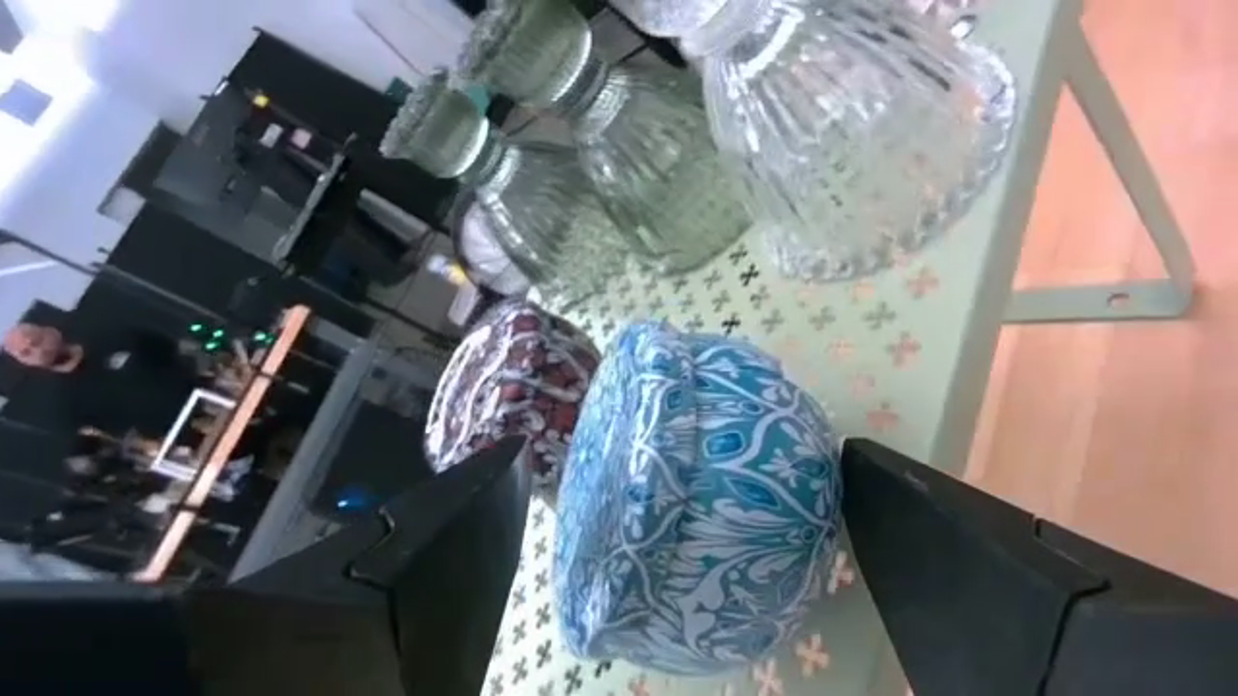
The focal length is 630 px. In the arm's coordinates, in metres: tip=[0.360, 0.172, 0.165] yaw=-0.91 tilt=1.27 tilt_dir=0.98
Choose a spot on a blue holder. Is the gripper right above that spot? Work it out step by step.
Blue holder: at (697, 499)
Spot straight below the gripper: (682, 464)
Gap right in the image ≈ 0.010 m
Gap up in the image ≈ -0.017 m
Image right, in the arm's axes = (cos(yaw), sin(yaw)) = (cos(-0.91), sin(-0.91)) = (0.614, -0.790)
Image up, in the arm's axes = (-sin(yaw), cos(yaw)) = (0.790, 0.614)
Move = gap right × image right + gap up × image up = 0.010 × (0.614, -0.790) + (-0.017) × (0.790, 0.614) = (-0.007, -0.018) m
New position = tip + move = (0.360, 0.172) + (-0.007, -0.018) = (0.353, 0.154) m
Distance to move = √((-0.007)² + (-0.018)²) = 0.019 m
Lined up (within 0.02 m)? 0.019 < 0.02, so yes
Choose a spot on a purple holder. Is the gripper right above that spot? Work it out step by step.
Purple holder: at (500, 381)
Spot straight below the gripper: (682, 464)
Gap right in the image ≈ -0.068 m
Gap up in the image ≈ 0.064 m
Image right, in the arm's axes = (cos(yaw), sin(yaw)) = (cos(-0.91), sin(-0.91)) = (0.614, -0.790)
Image up, in the arm's axes = (-sin(yaw), cos(yaw)) = (0.790, 0.614)
Move = gap right × image right + gap up × image up = -0.068 × (0.614, -0.790) + 0.064 × (0.790, 0.614) = (0.009, 0.093) m
New position = tip + move = (0.360, 0.172) + (0.009, 0.093) = (0.369, 0.265) m
Distance to move = √(0.009² + 0.093²) = 0.093 m
Lined up (within 0.02 m)? 0.093 ≥ 0.02, so no
